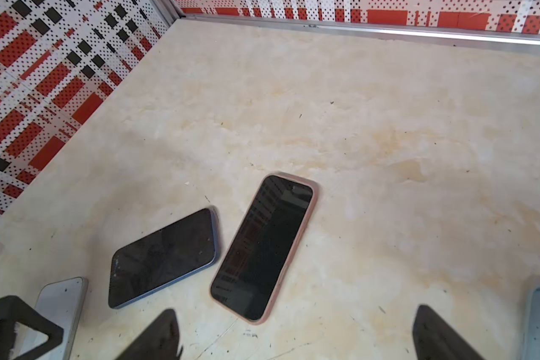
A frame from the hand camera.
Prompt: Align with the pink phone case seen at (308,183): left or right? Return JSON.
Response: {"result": "right"}

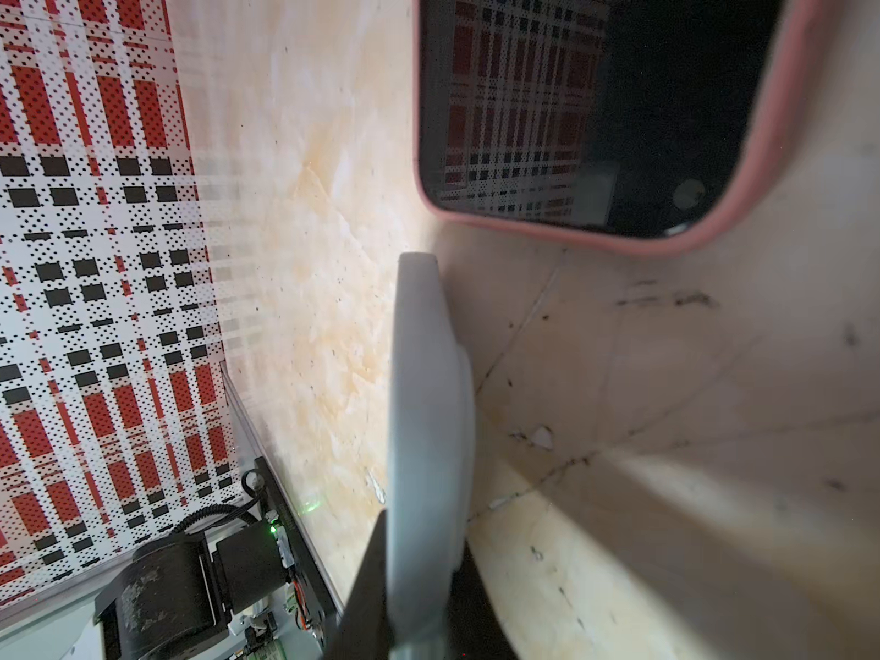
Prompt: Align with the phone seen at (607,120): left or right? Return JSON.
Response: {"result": "right"}

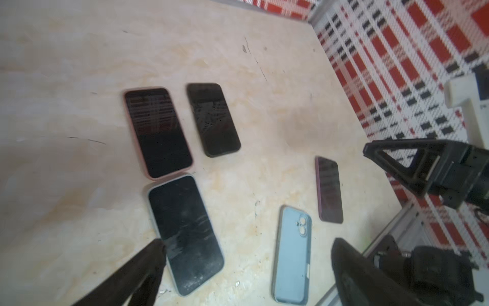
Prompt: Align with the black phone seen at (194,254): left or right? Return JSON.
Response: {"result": "left"}

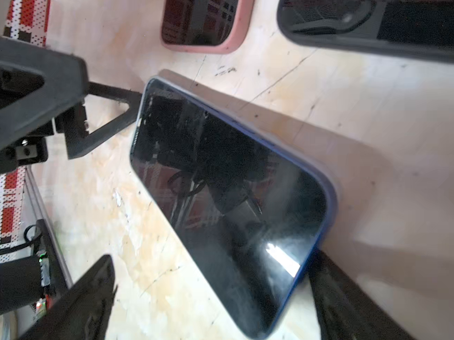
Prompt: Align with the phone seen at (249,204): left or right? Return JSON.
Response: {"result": "right"}

